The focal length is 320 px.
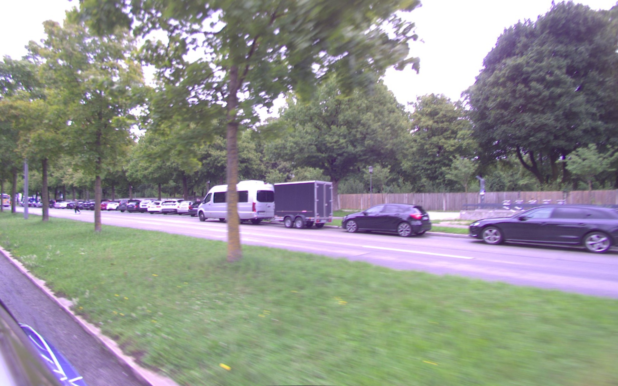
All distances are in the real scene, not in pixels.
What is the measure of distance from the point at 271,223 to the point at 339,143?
6944 mm

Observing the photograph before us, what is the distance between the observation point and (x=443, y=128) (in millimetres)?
34755

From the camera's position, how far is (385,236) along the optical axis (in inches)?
553

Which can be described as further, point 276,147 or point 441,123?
point 441,123

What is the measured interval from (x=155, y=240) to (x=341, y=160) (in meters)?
15.1

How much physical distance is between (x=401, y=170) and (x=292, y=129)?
32.0m

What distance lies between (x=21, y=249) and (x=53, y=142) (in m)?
3.59

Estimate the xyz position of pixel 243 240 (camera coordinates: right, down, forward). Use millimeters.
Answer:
(-2282, 1779, 12078)

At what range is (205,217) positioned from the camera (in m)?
23.7

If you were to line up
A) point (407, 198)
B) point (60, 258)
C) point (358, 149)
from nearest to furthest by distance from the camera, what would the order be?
point (60, 258) < point (358, 149) < point (407, 198)

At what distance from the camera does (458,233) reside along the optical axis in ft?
47.2

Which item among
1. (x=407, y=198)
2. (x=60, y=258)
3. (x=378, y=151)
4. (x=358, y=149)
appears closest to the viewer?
(x=60, y=258)

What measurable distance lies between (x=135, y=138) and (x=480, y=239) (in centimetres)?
1352

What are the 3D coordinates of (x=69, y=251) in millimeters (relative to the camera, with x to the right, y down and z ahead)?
(-6039, 1483, 8265)

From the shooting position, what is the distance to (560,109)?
2585 centimetres

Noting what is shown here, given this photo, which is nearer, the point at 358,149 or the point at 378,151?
the point at 358,149

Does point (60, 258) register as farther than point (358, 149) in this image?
No

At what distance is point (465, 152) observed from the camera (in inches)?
1346

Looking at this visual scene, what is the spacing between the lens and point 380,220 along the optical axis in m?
14.5

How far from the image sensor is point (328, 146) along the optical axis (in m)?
23.7

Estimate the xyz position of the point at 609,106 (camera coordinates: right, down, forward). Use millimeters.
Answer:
(25367, -6881, 26722)

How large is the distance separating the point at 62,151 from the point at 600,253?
1716 cm

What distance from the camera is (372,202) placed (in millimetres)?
36687
